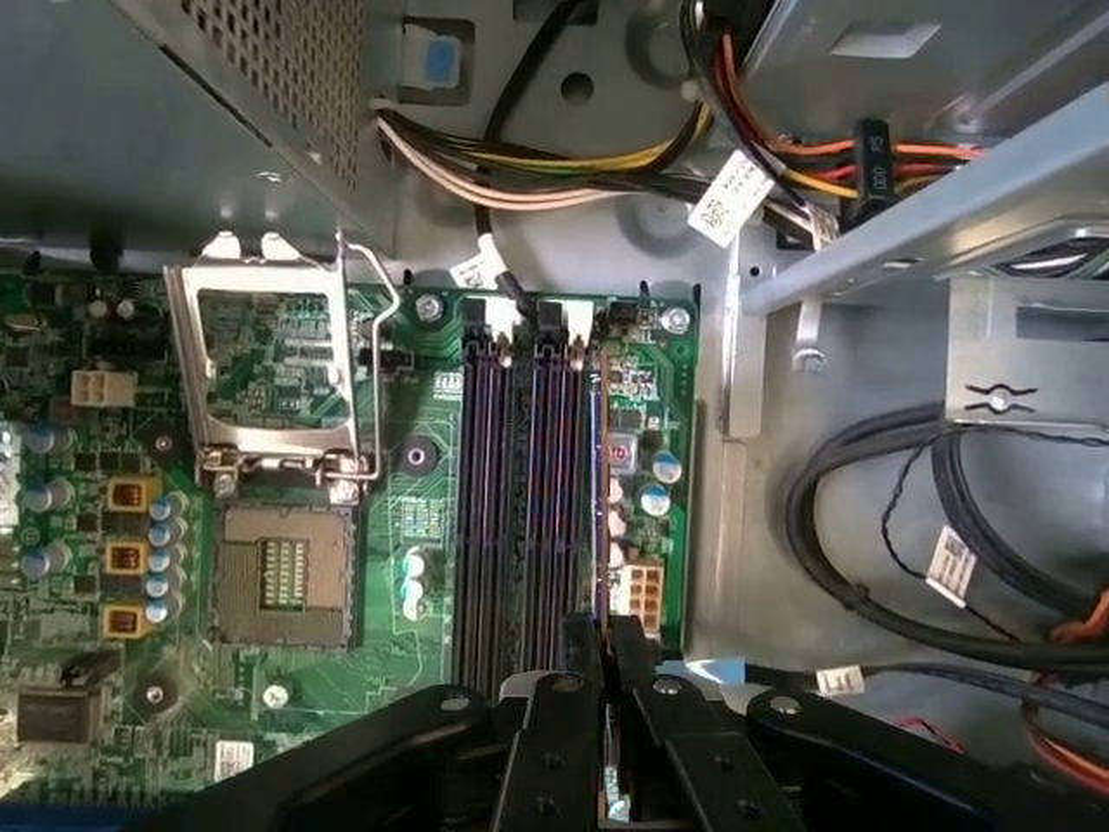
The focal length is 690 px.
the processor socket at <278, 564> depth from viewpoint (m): 0.201
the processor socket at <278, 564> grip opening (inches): 1.6
